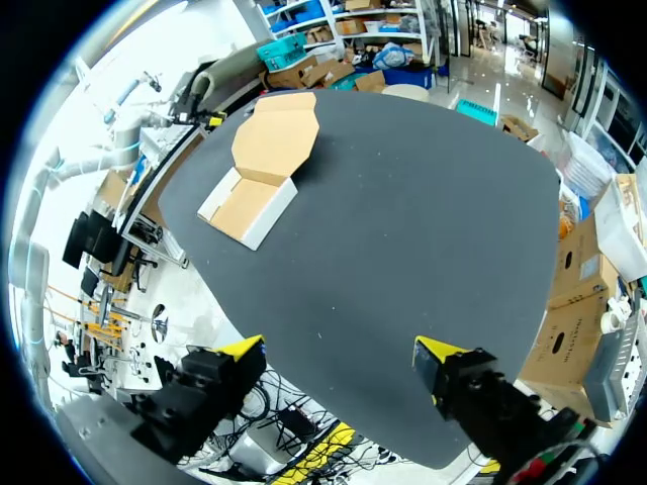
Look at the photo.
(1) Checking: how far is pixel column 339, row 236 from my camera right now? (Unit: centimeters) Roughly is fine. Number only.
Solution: 33
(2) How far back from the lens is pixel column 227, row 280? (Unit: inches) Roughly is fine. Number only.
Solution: 14
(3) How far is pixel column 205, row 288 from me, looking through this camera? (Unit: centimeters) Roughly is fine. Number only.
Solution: 135
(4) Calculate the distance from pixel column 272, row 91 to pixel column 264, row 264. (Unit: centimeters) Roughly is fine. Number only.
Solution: 224
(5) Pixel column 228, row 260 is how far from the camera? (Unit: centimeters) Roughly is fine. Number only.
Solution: 38
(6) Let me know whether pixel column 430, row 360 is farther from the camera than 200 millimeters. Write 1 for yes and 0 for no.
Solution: 0
